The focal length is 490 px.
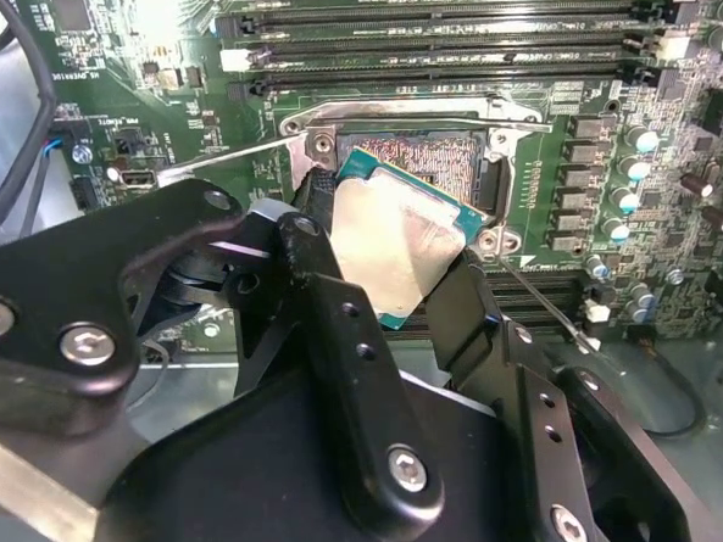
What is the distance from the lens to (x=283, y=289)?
9.9 centimetres

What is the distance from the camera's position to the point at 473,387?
0.363 feet

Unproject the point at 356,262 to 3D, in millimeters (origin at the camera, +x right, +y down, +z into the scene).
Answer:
(-1, -3, 148)

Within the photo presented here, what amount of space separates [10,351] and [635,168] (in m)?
0.21

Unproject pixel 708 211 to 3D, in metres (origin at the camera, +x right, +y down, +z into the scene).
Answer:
(0.152, -0.026, 0.209)

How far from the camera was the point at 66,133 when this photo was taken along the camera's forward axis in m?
0.19

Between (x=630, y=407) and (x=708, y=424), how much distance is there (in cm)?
3.1

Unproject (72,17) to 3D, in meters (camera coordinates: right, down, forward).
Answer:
(-0.103, -0.091, 0.169)

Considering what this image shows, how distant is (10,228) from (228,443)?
0.760 feet

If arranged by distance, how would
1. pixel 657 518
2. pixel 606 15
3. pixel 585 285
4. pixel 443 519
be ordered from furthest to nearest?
pixel 585 285 > pixel 606 15 > pixel 657 518 > pixel 443 519

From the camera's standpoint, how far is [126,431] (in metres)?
0.06

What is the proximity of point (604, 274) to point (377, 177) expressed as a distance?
0.15 metres

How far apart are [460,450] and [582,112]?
0.521 ft

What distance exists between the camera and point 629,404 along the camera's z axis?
0.22m

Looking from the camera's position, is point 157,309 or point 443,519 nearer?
point 443,519

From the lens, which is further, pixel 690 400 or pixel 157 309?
pixel 690 400

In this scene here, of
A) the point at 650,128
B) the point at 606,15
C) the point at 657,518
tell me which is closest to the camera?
the point at 657,518

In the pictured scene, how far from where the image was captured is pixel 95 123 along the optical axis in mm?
190

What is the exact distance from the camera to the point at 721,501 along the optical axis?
0.18m

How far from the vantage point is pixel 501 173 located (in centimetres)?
20.0

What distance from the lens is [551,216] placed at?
213 millimetres

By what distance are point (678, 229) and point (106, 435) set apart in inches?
9.41
